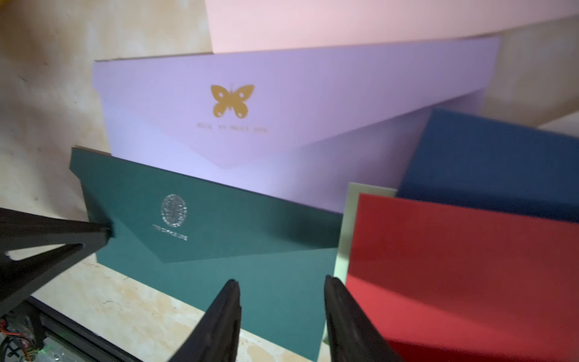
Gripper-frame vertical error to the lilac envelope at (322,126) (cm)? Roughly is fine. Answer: Move the gripper 6 cm up.
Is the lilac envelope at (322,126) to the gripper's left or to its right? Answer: It's right for the lilac envelope at (322,126).
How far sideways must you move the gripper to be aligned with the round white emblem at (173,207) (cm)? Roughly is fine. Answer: I'd say 8 cm left.
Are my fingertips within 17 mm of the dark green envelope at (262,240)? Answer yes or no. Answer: no
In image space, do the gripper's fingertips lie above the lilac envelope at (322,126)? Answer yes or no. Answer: No.
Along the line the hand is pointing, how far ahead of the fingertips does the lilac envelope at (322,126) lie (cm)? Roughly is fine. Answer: 4 cm forward.
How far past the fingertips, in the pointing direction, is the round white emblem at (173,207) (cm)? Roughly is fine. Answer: Still 6 cm.
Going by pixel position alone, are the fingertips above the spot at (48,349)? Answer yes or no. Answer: Yes.
